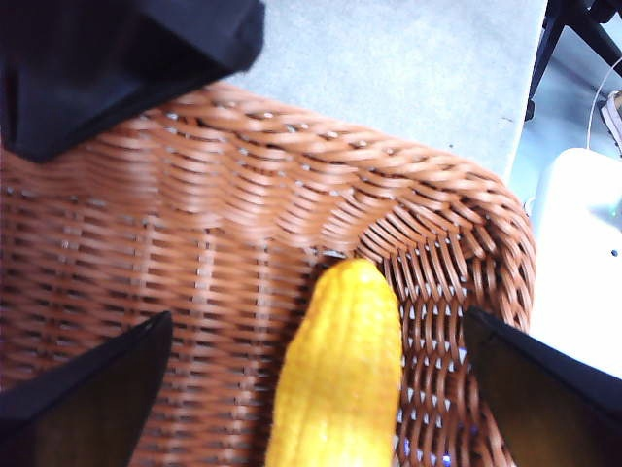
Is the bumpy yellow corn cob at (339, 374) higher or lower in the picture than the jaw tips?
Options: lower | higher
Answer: lower
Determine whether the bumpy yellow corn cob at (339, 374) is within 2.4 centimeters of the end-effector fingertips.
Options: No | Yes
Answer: No
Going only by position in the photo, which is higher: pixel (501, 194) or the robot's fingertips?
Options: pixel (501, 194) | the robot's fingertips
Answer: pixel (501, 194)
